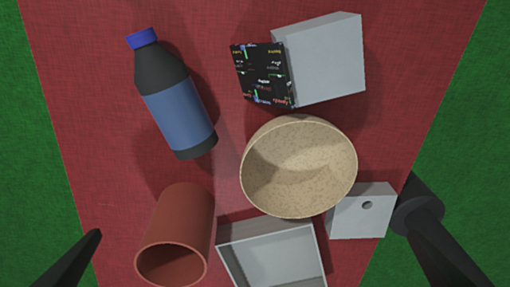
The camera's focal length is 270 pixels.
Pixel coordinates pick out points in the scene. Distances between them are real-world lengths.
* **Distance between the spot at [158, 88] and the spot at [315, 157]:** 232 millimetres
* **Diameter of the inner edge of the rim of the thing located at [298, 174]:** 145 millimetres
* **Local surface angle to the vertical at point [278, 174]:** 90 degrees
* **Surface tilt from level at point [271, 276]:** 0 degrees
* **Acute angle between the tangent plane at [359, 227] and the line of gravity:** 90 degrees
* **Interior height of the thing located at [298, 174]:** 55 millimetres
